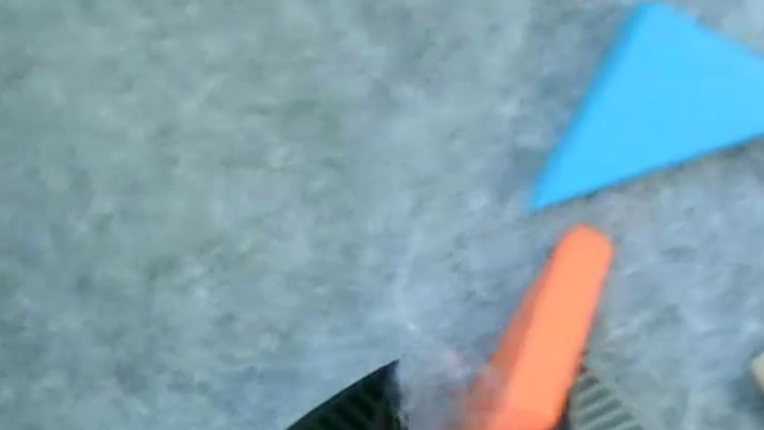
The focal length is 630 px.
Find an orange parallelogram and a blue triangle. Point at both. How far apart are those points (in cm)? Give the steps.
Orange parallelogram: at (517, 398), depth: about 9.8 cm
Blue triangle: at (677, 95), depth: about 9.0 cm
Offset across the image: about 5.0 cm
Depth offset = 9.8 - 9.0 = 0.8 cm
Total distance = sqrt(offset across the image^2 + depth offset^2) = sqrt(5.0^2 + 0.8^2) = 5.1 cm
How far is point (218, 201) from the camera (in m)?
0.11
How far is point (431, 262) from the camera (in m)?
0.11
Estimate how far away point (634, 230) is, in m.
0.11
